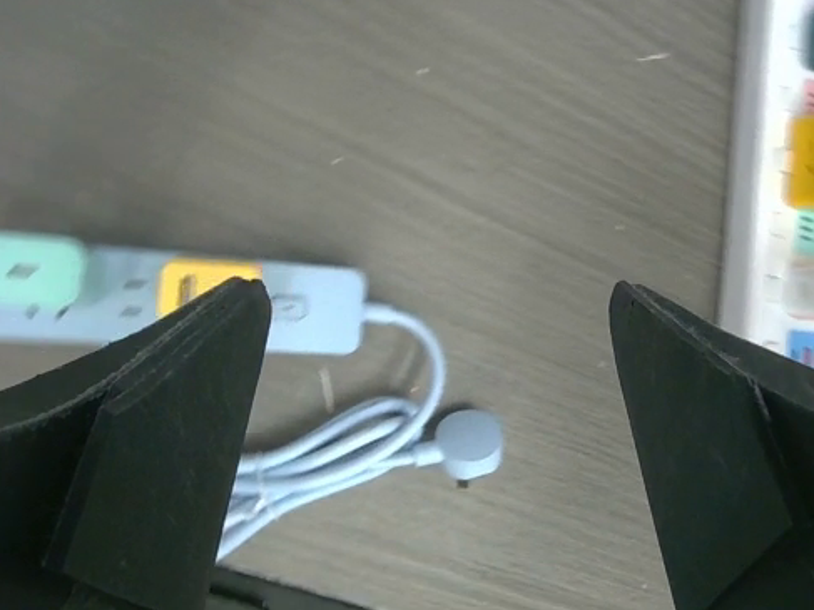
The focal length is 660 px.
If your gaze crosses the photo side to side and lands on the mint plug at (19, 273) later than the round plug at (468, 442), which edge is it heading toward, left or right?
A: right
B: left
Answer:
B: left
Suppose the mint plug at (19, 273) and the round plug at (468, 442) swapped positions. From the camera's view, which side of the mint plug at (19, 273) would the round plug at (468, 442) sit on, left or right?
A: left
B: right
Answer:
A: left
